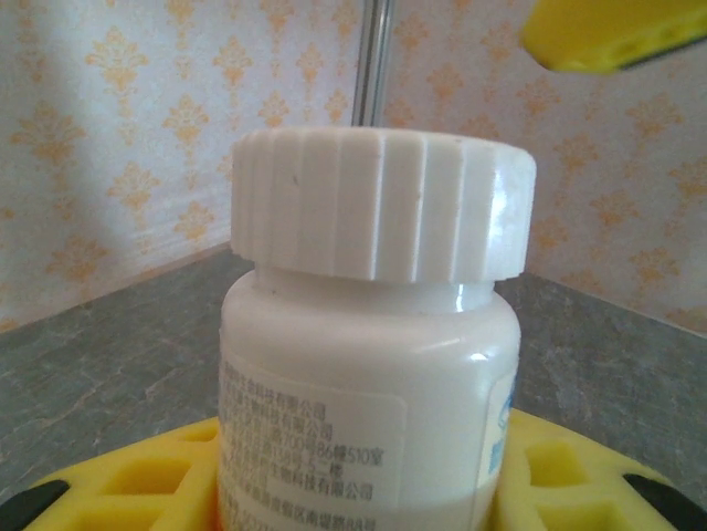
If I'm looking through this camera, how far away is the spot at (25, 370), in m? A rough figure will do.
0.35 m
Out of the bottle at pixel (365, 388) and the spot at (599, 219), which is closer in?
The bottle at pixel (365, 388)
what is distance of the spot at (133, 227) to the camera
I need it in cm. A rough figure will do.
48 cm
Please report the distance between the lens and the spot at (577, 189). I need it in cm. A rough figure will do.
61 cm
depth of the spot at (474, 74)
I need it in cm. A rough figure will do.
64 cm
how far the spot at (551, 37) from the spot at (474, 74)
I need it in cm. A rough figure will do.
57 cm
